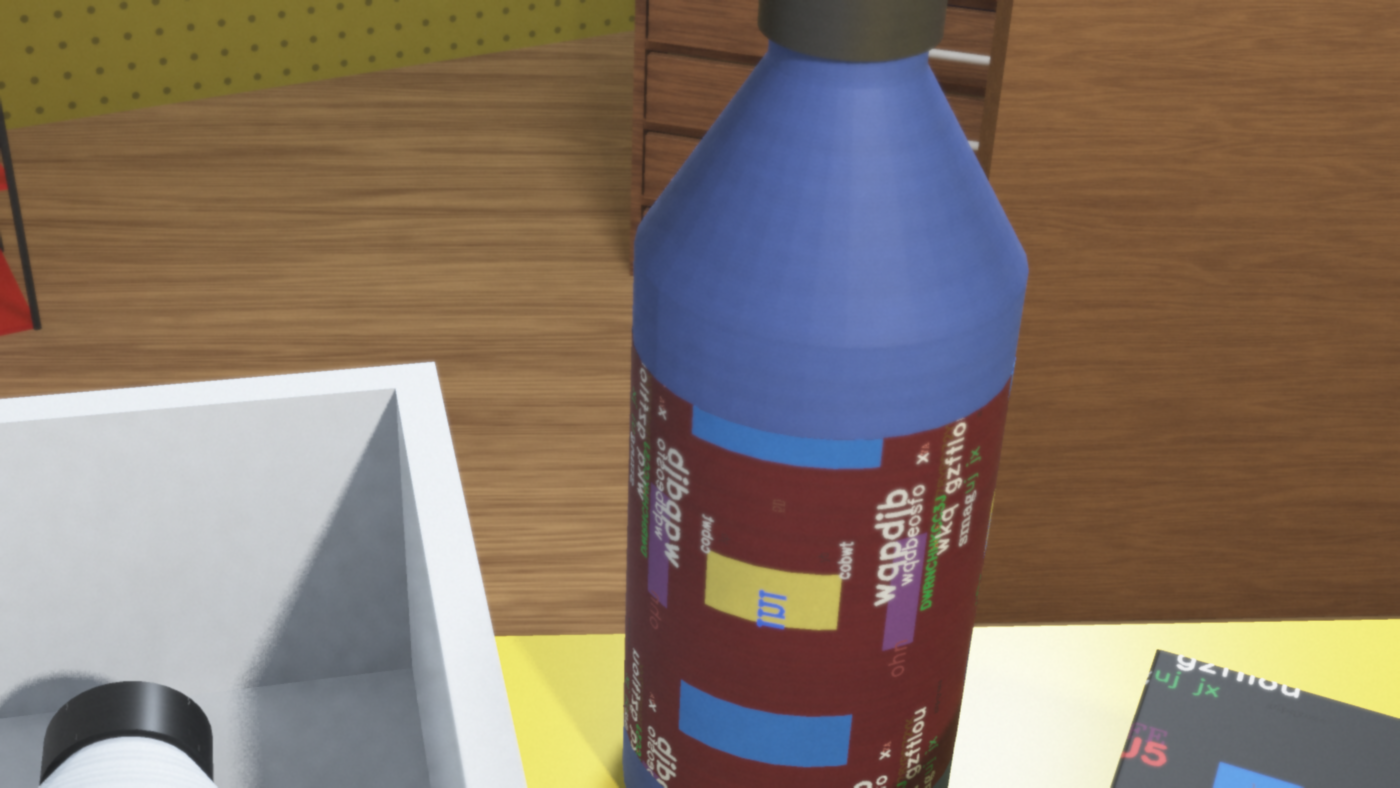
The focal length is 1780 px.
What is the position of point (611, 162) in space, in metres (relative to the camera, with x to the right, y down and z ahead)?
(-0.133, -0.347, 2.661)

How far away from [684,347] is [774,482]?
0.027m

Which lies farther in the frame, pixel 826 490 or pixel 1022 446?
pixel 1022 446

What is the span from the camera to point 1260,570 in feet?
5.752

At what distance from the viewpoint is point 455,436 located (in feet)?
6.608

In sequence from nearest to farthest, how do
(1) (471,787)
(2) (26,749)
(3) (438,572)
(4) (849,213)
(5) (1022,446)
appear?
(1) (471,787), (4) (849,213), (3) (438,572), (2) (26,749), (5) (1022,446)

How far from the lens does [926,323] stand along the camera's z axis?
28.1cm

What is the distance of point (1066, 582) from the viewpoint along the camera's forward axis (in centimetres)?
174.2

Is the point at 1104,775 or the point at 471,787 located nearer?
the point at 471,787

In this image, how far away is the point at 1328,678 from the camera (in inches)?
15.82

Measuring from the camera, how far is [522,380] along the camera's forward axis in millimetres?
2123

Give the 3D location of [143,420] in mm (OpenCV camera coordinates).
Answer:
(-107, 5, 341)

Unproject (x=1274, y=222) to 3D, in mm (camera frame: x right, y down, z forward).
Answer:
(500, -149, 1546)

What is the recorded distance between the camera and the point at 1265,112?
1489 mm

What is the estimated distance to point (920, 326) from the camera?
281 millimetres

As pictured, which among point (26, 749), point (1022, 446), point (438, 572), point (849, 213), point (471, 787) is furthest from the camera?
point (1022, 446)

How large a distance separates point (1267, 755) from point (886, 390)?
0.084 metres

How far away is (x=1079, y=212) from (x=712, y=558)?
1.275 meters

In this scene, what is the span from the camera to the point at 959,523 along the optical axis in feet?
1.013

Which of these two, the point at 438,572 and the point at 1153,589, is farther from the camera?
the point at 1153,589

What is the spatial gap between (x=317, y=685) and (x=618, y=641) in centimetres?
6.7

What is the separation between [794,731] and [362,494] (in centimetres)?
10.3

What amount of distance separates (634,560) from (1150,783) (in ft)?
0.337
